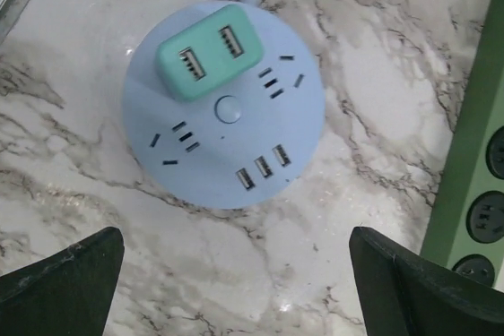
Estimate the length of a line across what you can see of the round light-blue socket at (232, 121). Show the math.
Physical size ≈ 10.9 cm
Opposite edges: (170, 14), (275, 195)
Size in pixels = √((275 − 170)² + (195 − 14)²) = 209 px
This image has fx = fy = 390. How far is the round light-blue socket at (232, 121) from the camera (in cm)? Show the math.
Depth = focal length × physical size / size in pixels = 390 × 10.9 / 209 = 20.3 cm
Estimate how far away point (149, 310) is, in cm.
24.8
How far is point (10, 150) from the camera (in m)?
0.211
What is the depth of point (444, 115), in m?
0.269
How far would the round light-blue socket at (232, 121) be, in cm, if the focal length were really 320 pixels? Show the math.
Depth = focal length × physical size / size in pixels = 320 × 10.9 / 209 = 16.7 cm
